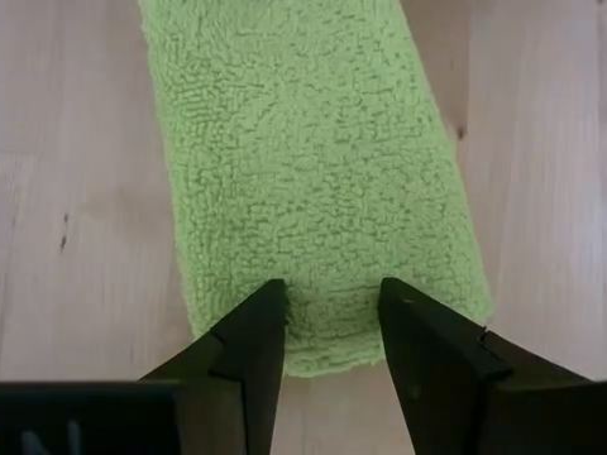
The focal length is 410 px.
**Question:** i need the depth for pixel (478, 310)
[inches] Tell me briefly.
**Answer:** The distance between the lens and pixel (478, 310) is 4.6 in.

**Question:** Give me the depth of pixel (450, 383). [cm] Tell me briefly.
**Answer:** The distance from the camera to pixel (450, 383) is 6.7 cm.

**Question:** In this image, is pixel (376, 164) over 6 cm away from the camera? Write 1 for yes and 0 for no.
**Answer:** 1

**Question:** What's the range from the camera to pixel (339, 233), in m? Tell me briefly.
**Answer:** In camera coordinates, pixel (339, 233) has a depth of 0.117 m.

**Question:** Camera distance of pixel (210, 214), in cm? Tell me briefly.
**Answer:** Relative to the camera, pixel (210, 214) sits at a depth of 11.6 cm.

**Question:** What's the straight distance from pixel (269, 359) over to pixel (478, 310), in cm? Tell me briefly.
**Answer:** The distance of pixel (269, 359) from pixel (478, 310) is about 6.3 cm.

